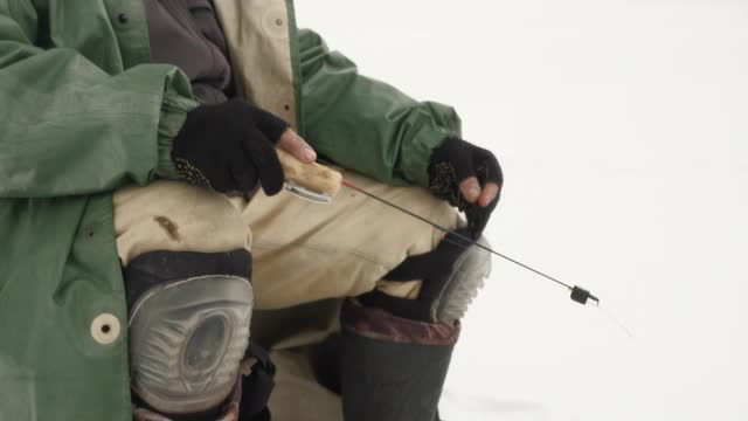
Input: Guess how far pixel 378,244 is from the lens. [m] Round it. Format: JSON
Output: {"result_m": 1.8}
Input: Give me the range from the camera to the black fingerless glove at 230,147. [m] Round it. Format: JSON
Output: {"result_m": 1.5}
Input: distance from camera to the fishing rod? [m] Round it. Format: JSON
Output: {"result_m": 1.8}
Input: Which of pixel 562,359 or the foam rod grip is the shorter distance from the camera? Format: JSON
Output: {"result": "foam rod grip"}
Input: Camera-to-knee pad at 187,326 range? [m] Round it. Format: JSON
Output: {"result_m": 1.5}
